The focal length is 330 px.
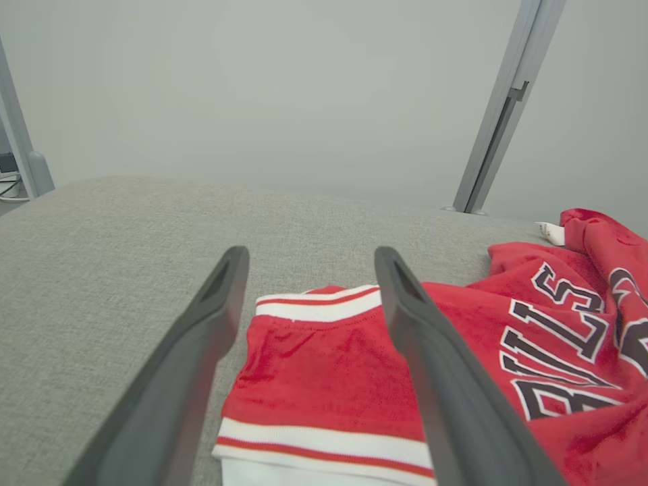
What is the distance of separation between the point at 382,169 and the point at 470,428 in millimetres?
659

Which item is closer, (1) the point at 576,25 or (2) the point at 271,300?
(2) the point at 271,300

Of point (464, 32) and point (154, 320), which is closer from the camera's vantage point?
point (154, 320)

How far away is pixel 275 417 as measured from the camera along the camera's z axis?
167 mm

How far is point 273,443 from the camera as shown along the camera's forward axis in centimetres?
15.9

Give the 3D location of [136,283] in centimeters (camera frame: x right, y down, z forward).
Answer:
(-14.1, 3.0, 24.6)

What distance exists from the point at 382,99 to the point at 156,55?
433 mm

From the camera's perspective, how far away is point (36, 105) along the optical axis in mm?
681

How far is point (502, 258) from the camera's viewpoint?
26.8 centimetres

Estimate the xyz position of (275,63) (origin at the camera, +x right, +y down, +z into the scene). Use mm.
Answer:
(-90, -328, 593)

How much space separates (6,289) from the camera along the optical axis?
233 mm

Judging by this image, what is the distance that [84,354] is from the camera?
0.636 ft

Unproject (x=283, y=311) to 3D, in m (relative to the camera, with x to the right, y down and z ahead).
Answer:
(-0.023, 0.039, 0.190)

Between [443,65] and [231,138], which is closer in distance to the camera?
[443,65]

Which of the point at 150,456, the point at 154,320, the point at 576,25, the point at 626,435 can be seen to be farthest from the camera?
the point at 576,25

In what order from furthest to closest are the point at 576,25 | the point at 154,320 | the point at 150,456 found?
the point at 576,25 → the point at 154,320 → the point at 150,456

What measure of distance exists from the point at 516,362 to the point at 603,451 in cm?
5.3

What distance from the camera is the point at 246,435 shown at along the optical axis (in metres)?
0.160

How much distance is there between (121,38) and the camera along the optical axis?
0.592 m

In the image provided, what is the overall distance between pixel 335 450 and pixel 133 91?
0.742 m

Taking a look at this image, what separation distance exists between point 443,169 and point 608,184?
334 millimetres

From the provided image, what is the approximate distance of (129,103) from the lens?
0.659 m

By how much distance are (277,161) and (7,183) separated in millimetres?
1028
